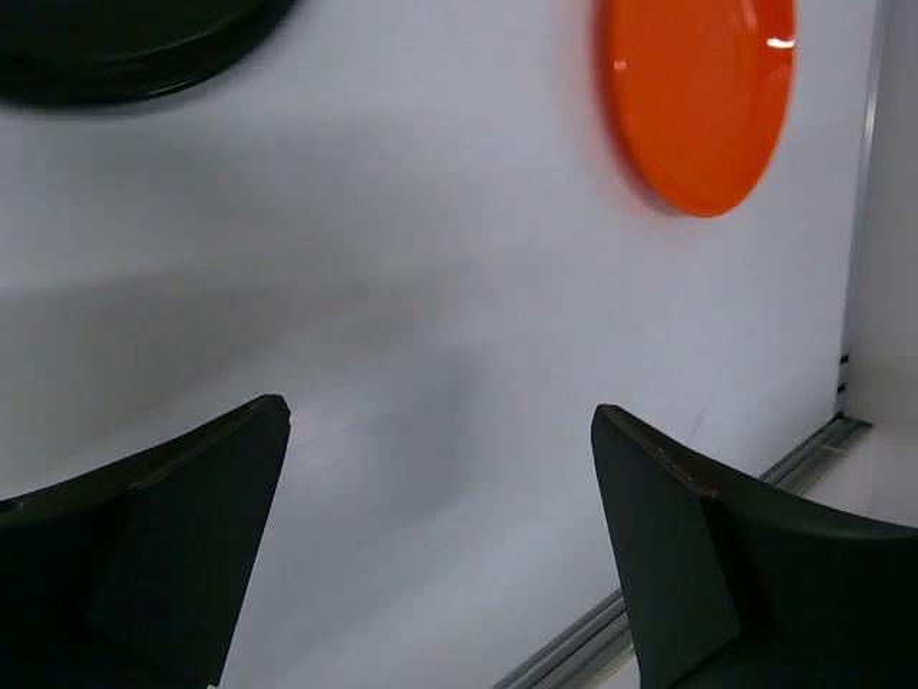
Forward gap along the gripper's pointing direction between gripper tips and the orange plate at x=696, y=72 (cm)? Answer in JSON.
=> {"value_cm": 19.8}
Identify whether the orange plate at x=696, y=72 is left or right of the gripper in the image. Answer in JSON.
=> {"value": "right"}
